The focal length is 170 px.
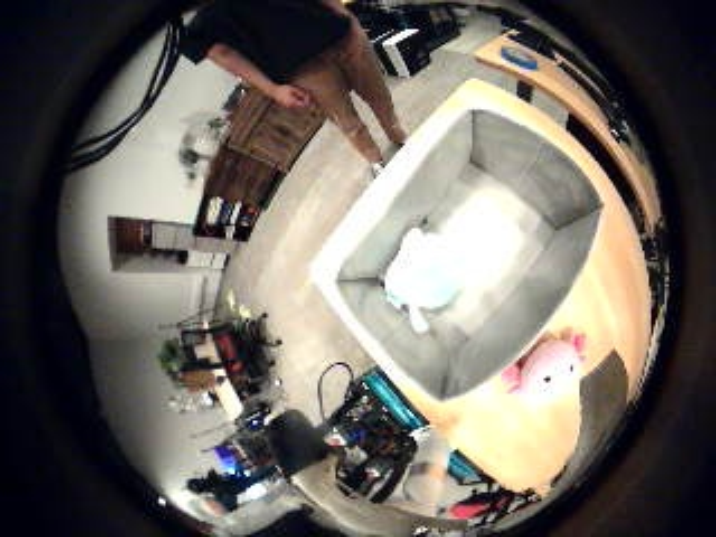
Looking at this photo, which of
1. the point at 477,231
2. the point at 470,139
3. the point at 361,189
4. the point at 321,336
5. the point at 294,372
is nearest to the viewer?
the point at 470,139

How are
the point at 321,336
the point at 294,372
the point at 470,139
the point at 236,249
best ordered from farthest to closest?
1. the point at 236,249
2. the point at 294,372
3. the point at 321,336
4. the point at 470,139

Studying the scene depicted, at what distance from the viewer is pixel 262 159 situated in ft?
4.738

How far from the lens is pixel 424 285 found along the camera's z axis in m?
0.259

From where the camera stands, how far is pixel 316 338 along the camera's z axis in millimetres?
1489

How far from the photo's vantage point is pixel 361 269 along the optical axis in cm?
29.4

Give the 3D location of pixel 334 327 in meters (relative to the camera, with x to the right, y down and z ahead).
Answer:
(-0.175, 0.535, 1.376)

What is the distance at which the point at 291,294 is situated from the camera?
1669 millimetres

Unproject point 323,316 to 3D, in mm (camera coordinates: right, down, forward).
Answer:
(-281, 459, 1441)

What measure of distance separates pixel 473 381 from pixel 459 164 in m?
0.337

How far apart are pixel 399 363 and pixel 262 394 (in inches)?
101.93

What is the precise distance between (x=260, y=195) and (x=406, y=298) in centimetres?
215.1

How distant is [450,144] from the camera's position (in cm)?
18.7

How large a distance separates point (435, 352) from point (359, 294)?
15.9 cm

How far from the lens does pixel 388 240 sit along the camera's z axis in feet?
0.908

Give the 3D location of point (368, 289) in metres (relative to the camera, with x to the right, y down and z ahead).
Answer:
(0.023, 0.046, 0.303)

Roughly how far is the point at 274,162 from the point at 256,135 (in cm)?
36.6

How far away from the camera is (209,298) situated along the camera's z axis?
274.9 centimetres

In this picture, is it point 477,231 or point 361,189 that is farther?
point 361,189

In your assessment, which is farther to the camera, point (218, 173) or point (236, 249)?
point (236, 249)

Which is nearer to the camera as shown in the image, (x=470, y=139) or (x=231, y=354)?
(x=470, y=139)

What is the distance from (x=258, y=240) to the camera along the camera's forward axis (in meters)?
2.076

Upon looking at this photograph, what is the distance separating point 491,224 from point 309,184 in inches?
65.68
